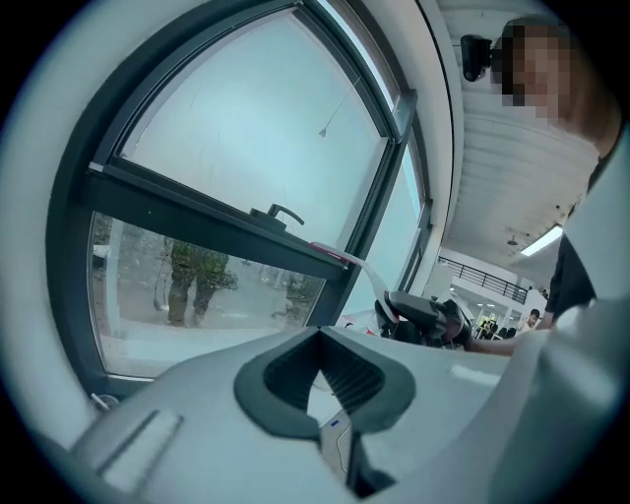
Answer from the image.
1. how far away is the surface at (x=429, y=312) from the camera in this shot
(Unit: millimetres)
167 mm
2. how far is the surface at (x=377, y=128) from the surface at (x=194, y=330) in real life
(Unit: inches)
47.5 in
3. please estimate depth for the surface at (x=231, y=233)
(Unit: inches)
12.0 in
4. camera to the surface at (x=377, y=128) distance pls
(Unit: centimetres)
62.2 cm
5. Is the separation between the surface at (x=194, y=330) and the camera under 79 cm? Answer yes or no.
yes
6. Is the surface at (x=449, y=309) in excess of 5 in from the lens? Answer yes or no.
yes
